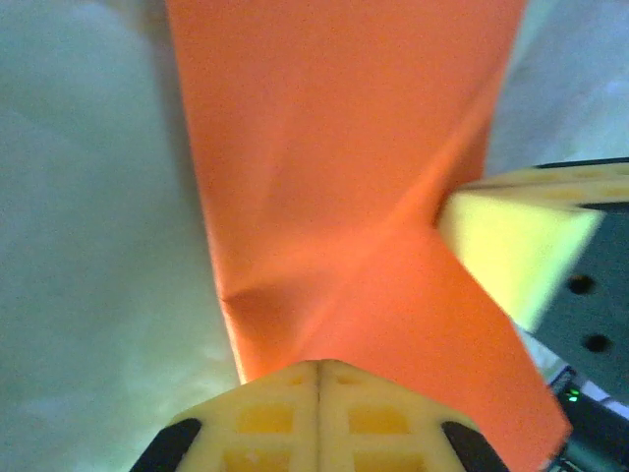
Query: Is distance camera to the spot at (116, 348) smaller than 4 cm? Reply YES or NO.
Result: NO.
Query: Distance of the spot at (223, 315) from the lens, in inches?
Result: It's roughly 3 in from the lens.
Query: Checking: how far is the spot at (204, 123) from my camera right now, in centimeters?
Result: The camera is 6 cm from the spot at (204, 123).
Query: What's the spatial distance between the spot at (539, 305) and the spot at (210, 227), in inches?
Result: About 3 in.
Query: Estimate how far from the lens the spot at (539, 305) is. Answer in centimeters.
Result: 10 cm from the camera.
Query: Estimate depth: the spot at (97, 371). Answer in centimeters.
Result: Its depth is about 7 cm.
